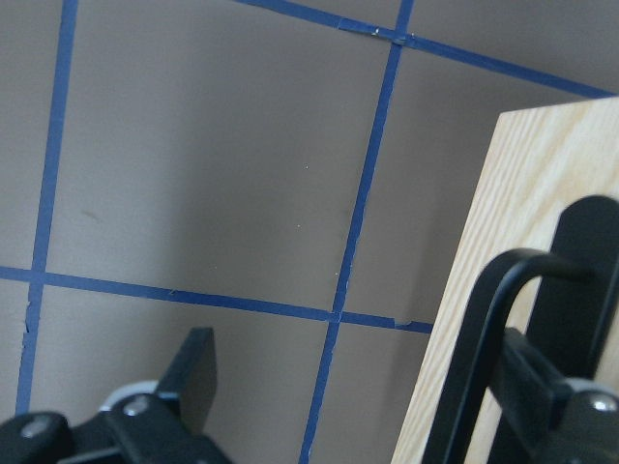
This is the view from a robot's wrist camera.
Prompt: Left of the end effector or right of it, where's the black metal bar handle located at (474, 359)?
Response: Right

